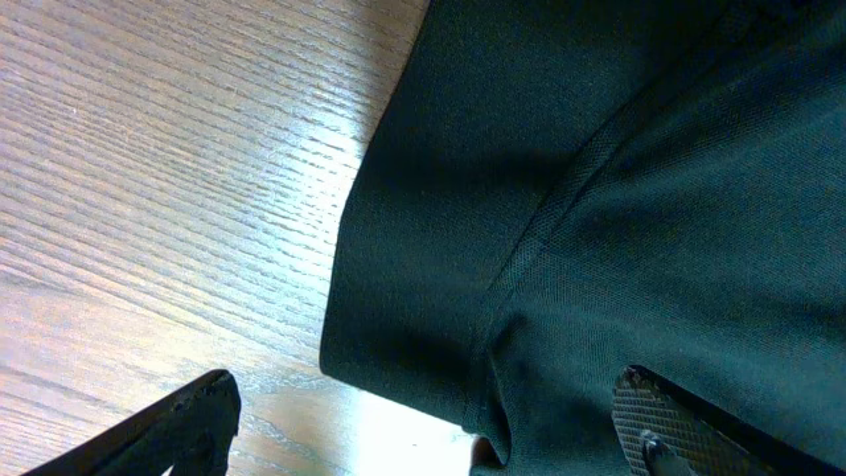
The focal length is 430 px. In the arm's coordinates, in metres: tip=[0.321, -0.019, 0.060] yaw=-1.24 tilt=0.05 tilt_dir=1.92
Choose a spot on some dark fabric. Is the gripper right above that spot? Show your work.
Dark fabric: at (595, 220)
Spot straight below the gripper: (433, 246)
Offset right in the picture ≈ 0.056 m
Offset up in the picture ≈ 0.013 m
Picture right, in the arm's axes = (cos(yaw), sin(yaw)) = (cos(-1.24), sin(-1.24)) = (0.325, -0.946)
Picture up, in the arm's axes = (-sin(yaw), cos(yaw)) = (0.946, 0.325)
Move = offset right · picture right + offset up · picture up = 0.056 · (0.325, -0.946) + 0.013 · (0.946, 0.325) = (0.030, -0.049) m
Goal = tip + move = (0.321, -0.019) + (0.030, -0.049) = (0.351, -0.068) m
Distance to move = √(0.030² + (-0.049)²) = 0.057 m
Lined up (within 0.02 m)? 0.057 ≥ 0.02, so no
